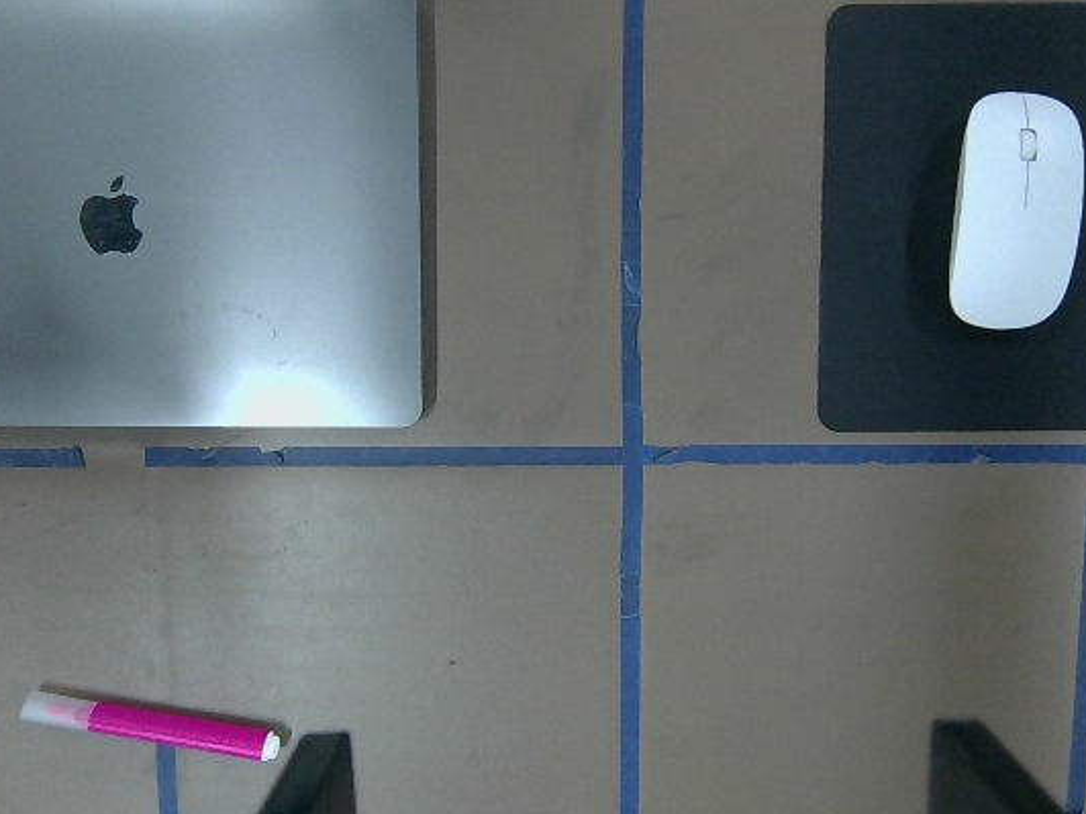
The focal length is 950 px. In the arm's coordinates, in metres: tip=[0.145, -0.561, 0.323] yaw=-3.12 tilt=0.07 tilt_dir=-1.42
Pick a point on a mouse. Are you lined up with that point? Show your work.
Mouse: pixel (1017, 221)
Spot straight below the gripper: (597, 494)
Gap right in the picture ≈ 0.196 m
Gap up in the picture ≈ 0.128 m
Picture right, in the arm's axes = (cos(yaw), sin(yaw)) = (cos(-3.12), sin(-3.12)) = (-1.000, -0.022)
Picture up, in the arm's axes = (-sin(yaw), cos(yaw)) = (0.022, -1.000)
Move = gap right * picture right + gap up * picture up = 0.196 * (-1.000, -0.022) + 0.128 * (0.022, -1.000) = (-0.193, -0.132) m
Target = tip + move = (0.145, -0.561) + (-0.193, -0.132) = (-0.048, -0.693) m
Distance to move = sqrt((-0.193)^2 + (-0.132)^2) = 0.234 m
Lined up (within 0.02 m)? 0.234 >= 0.02, so no
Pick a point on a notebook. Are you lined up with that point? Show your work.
Notebook: pixel (164, 180)
Spot straight below the gripper: (597, 494)
Gap right in the picture ≈ -0.207 m
Gap up in the picture ≈ 0.159 m
Picture right, in the arm's axes = (cos(yaw), sin(yaw)) = (cos(-3.12), sin(-3.12)) = (-1.000, -0.022)
Picture up, in the arm's axes = (-sin(yaw), cos(yaw)) = (0.022, -1.000)
Move = gap right * picture right + gap up * picture up = -0.207 * (-1.000, -0.022) + 0.159 * (0.022, -1.000) = (0.210, -0.154) m
Target = tip + move = (0.145, -0.561) + (0.210, -0.154) = (0.355, -0.715) m
Distance to move = sqrt(0.210^2 + (-0.154)^2) = 0.260 m
Lined up (within 0.02 m)? 0.260 >= 0.02, so no
